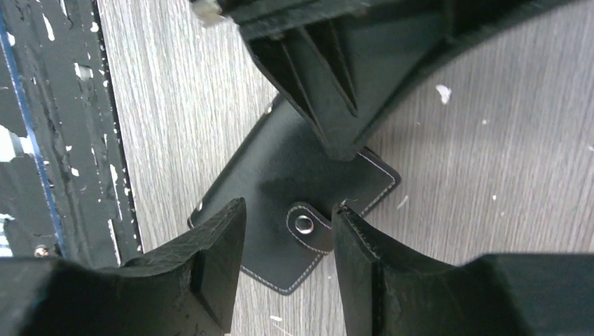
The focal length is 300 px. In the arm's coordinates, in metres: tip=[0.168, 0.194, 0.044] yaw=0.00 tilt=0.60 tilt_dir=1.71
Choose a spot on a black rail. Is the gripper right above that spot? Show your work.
Black rail: at (63, 140)
Spot straight below the gripper: (290, 196)
Offset right in the image ≈ -0.153 m
Offset up in the image ≈ 0.025 m
Image right, in the arm's axes = (cos(yaw), sin(yaw)) = (cos(0.00), sin(0.00)) = (1.000, 0.000)
Image up, in the arm's axes = (-sin(yaw), cos(yaw)) = (0.000, 1.000)
Move = offset right * image right + offset up * image up = -0.153 * (1.000, 0.000) + 0.025 * (0.000, 1.000) = (-0.153, 0.025) m
Goal = tip + move = (0.168, 0.194) + (-0.153, 0.025) = (0.015, 0.219) m
Distance to move = sqrt((-0.153)^2 + 0.025^2) = 0.155 m
Lined up (within 0.02 m)? 0.155 >= 0.02, so no
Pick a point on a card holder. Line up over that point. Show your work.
Card holder: at (280, 168)
Spot straight below the gripper: (290, 196)
Offset right in the image ≈ -0.006 m
Offset up in the image ≈ 0.015 m
Image right, in the arm's axes = (cos(yaw), sin(yaw)) = (cos(0.00), sin(0.00)) = (1.000, 0.000)
Image up, in the arm's axes = (-sin(yaw), cos(yaw)) = (0.000, 1.000)
Move = offset right * image right + offset up * image up = -0.006 * (1.000, 0.000) + 0.015 * (0.000, 1.000) = (-0.006, 0.015) m
Goal = tip + move = (0.168, 0.194) + (-0.006, 0.015) = (0.162, 0.209) m
Distance to move = sqrt((-0.006)^2 + 0.015^2) = 0.016 m
Lined up before moving (within 0.02 m)? 0.016 < 0.02, so yes
